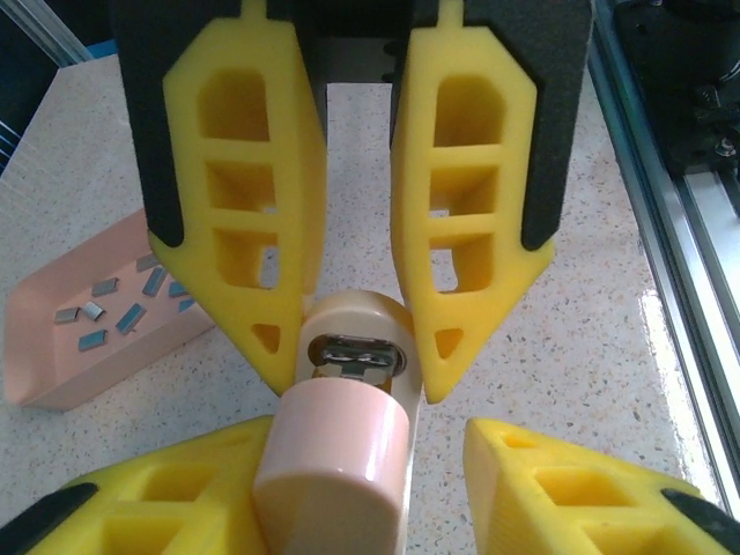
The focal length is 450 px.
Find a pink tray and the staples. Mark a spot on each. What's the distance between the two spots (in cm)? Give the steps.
Pink tray: at (46, 370), depth ≈ 39.0 cm
Staples: at (132, 318), depth ≈ 39.6 cm
Offset in the image plane ≈ 8.6 cm
Depth offset = 39.6 - 39.0 = 0.6 cm
Distance = sqrt(offset in the image plane^2 + depth offset^2) = sqrt(8.6^2 + 0.6^2) = 8.6 cm
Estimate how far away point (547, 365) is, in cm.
29.0
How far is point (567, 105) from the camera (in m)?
0.067
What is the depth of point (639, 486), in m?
0.063
